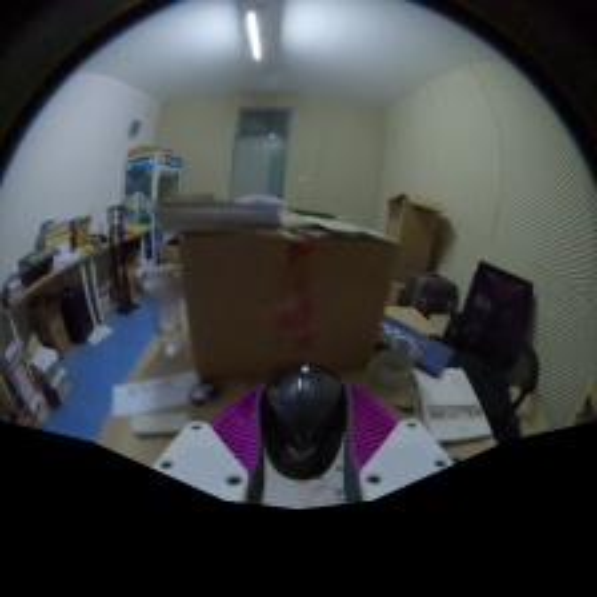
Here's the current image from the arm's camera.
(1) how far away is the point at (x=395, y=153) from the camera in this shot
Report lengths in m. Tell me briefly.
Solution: The depth is 2.91m.
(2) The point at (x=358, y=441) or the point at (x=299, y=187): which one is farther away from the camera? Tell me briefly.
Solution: The point at (x=299, y=187) is more distant.
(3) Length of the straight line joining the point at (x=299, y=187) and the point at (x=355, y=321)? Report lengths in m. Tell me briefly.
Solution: Just about 3.54m.
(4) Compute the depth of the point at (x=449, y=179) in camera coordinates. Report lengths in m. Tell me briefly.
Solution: I'd say 1.74m.
